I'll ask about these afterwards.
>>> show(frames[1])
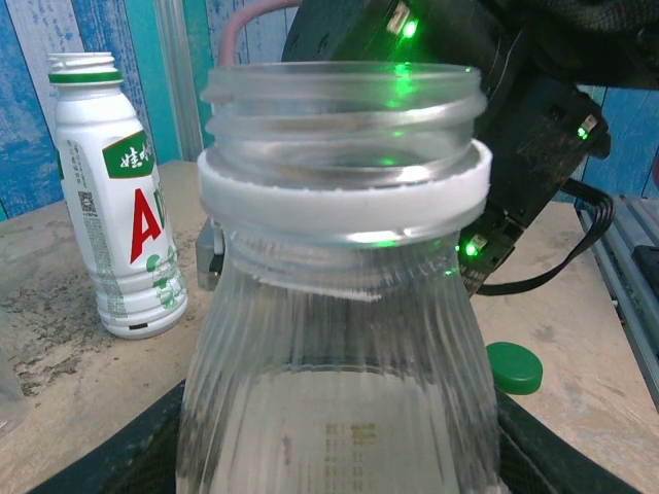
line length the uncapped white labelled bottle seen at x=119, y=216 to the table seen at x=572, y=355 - 331 millimeters.
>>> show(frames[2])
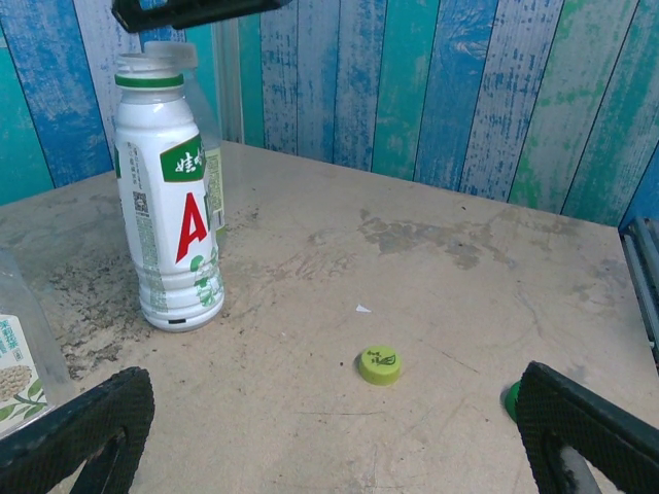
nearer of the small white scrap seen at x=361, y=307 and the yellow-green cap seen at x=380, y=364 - The yellow-green cap.
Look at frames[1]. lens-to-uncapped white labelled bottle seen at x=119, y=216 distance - 264 millimeters.
